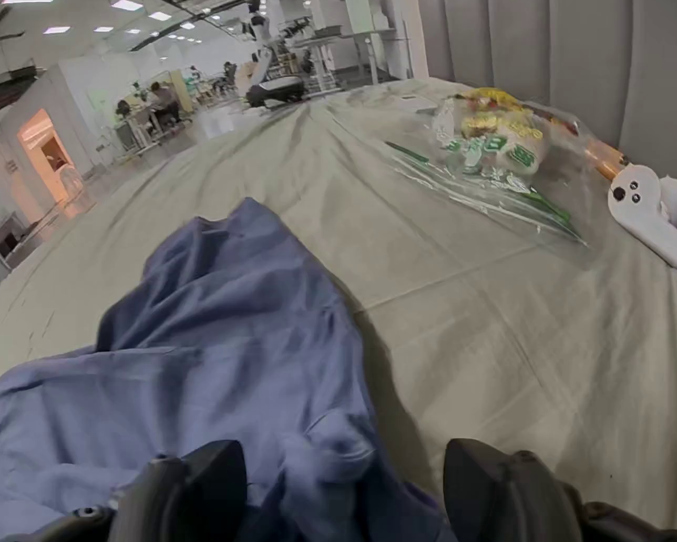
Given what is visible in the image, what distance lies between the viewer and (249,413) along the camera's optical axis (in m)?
0.173

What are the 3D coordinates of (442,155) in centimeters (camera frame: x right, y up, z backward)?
(11.5, 13.3, -31.1)

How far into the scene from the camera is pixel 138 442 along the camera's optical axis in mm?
168

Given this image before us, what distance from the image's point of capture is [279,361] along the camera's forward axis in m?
0.196

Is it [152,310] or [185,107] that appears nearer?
[152,310]

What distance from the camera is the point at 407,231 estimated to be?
24.1 cm

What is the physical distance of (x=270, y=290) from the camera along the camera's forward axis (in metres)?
0.205

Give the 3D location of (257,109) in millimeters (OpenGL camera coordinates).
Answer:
(-797, 1628, -2654)

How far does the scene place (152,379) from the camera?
0.644ft

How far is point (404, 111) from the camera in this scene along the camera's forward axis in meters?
0.488

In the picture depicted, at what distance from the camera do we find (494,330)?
15.9 cm

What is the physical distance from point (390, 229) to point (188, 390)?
0.206 m

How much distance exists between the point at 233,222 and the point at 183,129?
5587 millimetres

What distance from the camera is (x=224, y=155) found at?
541 millimetres

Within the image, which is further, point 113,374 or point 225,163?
point 225,163

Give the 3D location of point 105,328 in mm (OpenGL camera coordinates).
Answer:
(-210, -43, -212)

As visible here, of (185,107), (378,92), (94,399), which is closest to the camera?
(94,399)

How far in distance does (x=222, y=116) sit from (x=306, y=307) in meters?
4.955

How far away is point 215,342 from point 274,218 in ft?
0.435

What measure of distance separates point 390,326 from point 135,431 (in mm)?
211

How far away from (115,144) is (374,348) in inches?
279.73

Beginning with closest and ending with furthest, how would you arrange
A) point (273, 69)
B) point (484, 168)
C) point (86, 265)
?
point (484, 168) → point (86, 265) → point (273, 69)

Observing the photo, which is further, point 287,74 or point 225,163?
point 287,74
